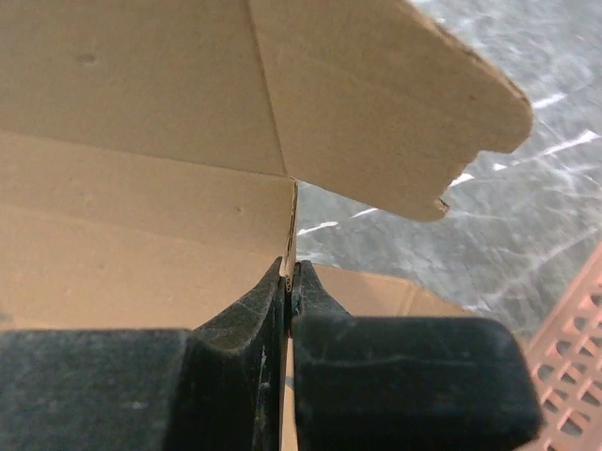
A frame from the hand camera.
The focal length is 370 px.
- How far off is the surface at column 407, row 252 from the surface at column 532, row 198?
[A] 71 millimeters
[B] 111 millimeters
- [B] 111 millimeters
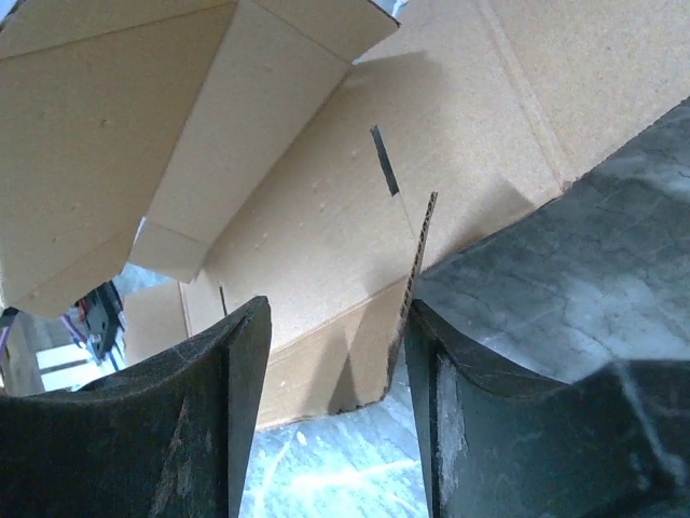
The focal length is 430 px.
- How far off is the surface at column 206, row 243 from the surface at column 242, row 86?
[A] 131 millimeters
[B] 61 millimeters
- [A] 131 millimeters
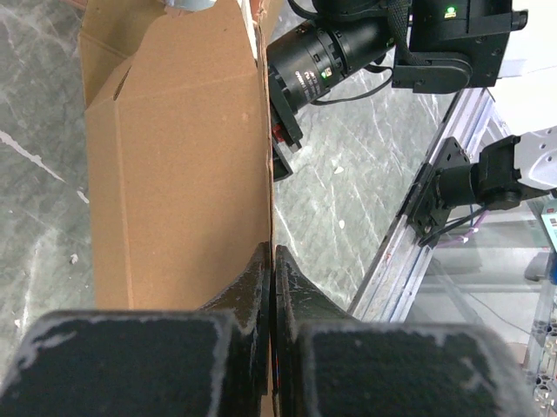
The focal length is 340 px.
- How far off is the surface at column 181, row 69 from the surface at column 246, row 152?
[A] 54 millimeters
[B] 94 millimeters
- [A] 54 millimeters
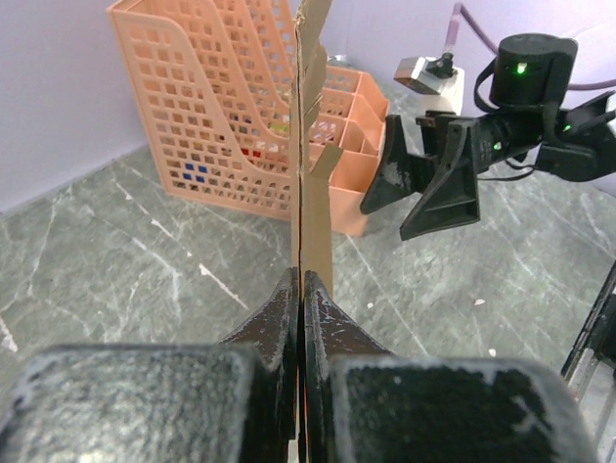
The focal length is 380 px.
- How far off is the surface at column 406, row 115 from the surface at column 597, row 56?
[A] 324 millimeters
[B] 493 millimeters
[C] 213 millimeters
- [A] 324 millimeters
